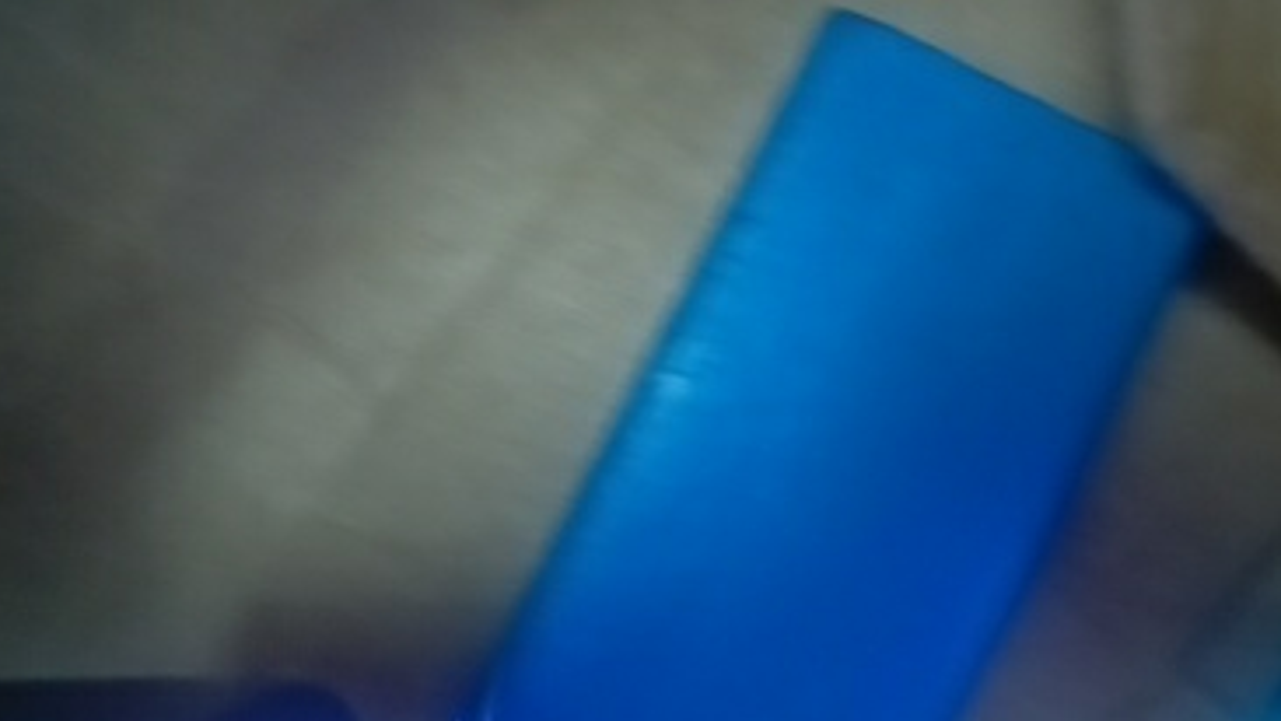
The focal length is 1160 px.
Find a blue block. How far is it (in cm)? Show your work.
Position in the image: (712, 715)
Endpoints: (627, 404), (1014, 608)
Span in the image = √((1014 - 627)² + (608 - 404)²) = 437 px
Actual span ≈ 2.9 cm
Distance = focal length × actual span / span in the image = 1160 × 2.9 / 437 = 7.7 cm
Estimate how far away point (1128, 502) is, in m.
0.089
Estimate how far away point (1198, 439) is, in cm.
8.9
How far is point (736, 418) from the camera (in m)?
0.076
